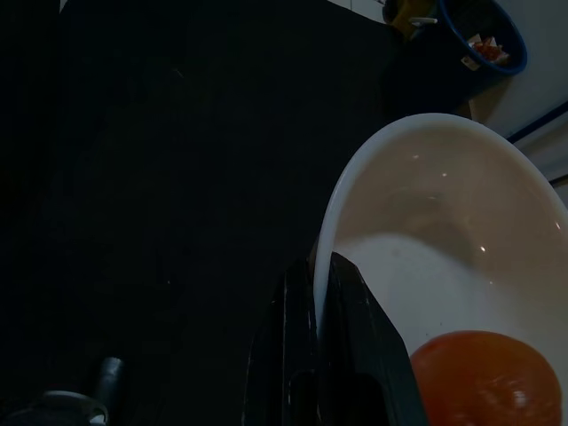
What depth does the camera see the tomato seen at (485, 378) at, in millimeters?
~103 mm.
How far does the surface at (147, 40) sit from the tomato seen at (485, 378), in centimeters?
~96.3 cm.
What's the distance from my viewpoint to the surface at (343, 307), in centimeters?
~7.6 cm.
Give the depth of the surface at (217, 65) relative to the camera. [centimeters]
~89.9 cm.
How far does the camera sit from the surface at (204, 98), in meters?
~0.852 m.
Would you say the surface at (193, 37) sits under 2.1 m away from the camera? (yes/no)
Yes.
